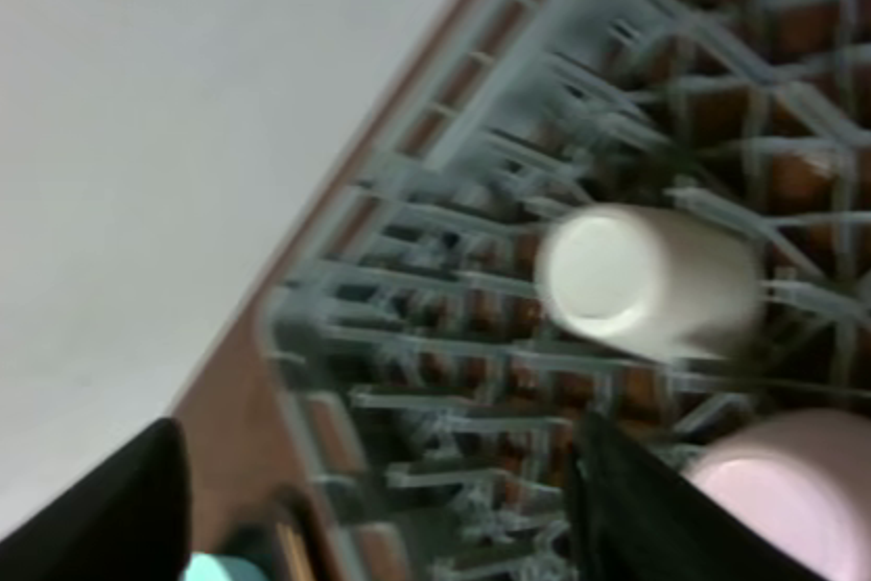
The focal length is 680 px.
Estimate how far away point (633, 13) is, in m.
0.399
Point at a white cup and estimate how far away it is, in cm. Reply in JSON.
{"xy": [648, 279], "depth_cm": 28.1}
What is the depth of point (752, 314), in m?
0.316
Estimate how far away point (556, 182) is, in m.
0.420
